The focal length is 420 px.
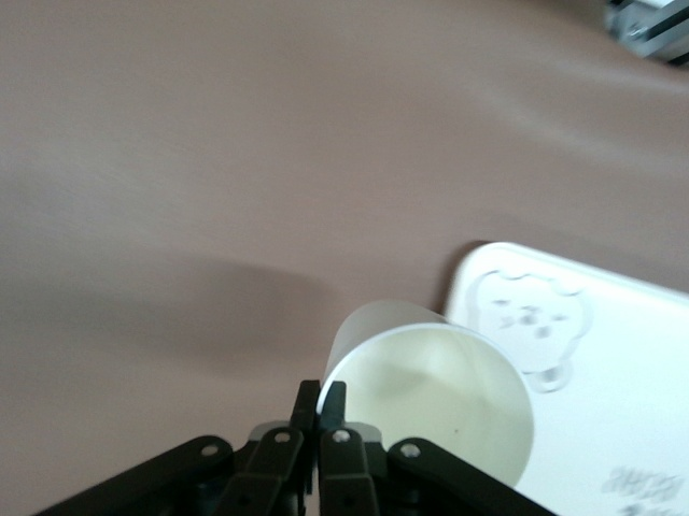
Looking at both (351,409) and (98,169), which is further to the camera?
(98,169)

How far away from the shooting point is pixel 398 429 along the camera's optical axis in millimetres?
199

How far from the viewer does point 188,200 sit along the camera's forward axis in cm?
28.1

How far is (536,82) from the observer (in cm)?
31.1

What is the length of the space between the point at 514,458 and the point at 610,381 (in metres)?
0.227

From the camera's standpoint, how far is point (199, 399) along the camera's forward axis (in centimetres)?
29.0

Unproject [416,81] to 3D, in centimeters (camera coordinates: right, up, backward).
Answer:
(4.9, 13.0, -29.8)

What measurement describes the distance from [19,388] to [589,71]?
46.4 cm

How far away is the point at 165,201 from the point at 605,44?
345 millimetres

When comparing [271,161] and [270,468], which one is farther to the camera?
[271,161]

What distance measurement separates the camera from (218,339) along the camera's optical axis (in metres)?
0.289

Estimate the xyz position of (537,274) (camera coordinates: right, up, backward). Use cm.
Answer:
(14.4, -0.9, -31.5)

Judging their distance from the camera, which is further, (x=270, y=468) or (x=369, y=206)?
(x=369, y=206)

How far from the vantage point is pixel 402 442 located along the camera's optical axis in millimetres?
115

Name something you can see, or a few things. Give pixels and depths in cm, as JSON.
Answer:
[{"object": "tray", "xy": [619, 371], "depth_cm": 33.0}]

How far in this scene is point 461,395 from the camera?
0.190 m

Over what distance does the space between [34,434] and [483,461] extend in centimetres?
28.7

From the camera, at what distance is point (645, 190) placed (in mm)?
328
